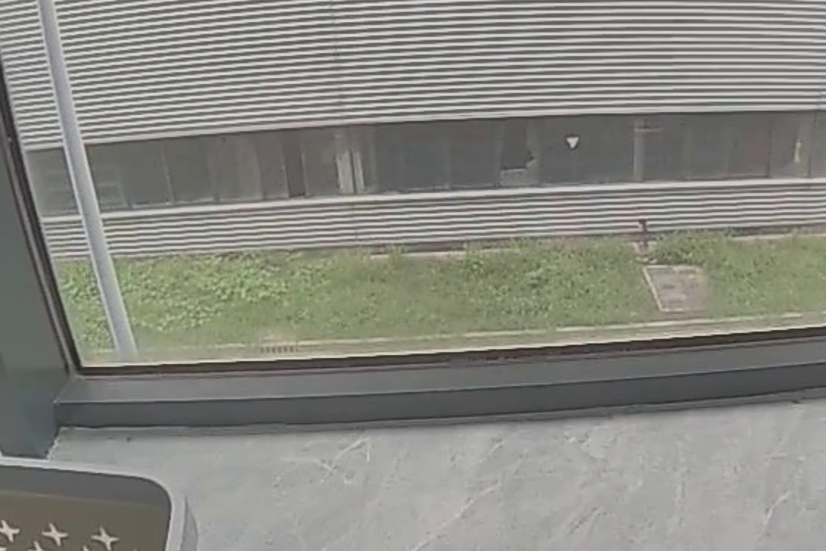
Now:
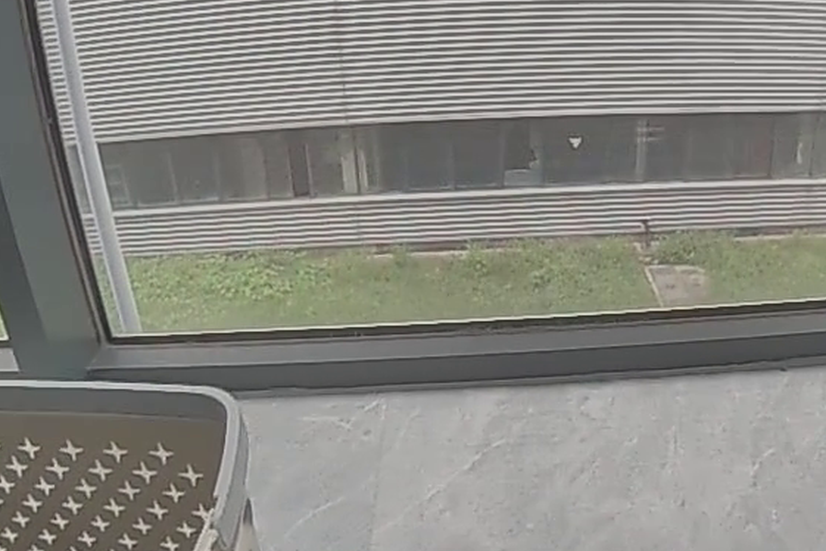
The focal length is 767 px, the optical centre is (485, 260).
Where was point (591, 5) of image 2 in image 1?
[591, 12]
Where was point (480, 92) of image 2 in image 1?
[471, 107]
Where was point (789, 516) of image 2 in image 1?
out of view
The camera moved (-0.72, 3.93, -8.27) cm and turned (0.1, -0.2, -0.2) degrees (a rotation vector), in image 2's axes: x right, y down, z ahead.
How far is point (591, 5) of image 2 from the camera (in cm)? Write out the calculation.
In image 1: (591, 12)
Lens distortion: too large to triangulate
Estimated depth ≈ 100.5 cm
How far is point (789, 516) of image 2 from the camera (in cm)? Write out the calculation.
In image 1: out of view, so can't triangulate
Estimated depth ≈ 86.3 cm
